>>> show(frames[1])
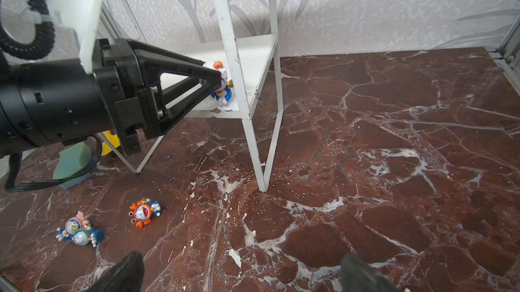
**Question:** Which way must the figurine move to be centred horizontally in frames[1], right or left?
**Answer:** right

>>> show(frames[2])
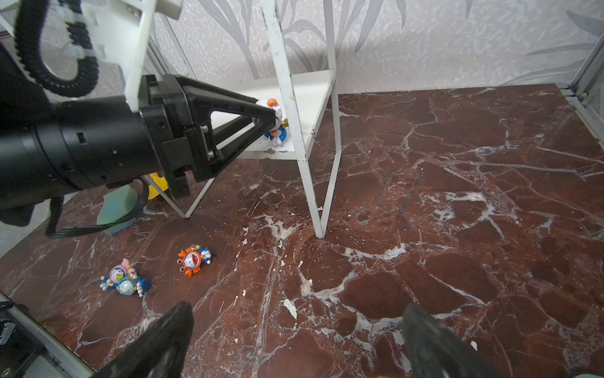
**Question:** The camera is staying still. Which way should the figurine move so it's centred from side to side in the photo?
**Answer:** right

